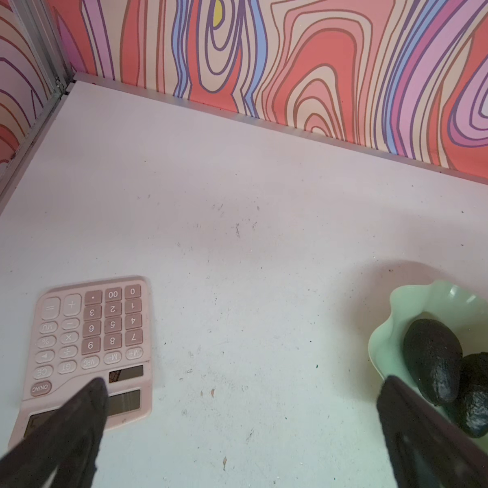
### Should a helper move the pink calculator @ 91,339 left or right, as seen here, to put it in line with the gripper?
Right

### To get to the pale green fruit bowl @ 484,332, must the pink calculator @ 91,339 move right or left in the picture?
Right

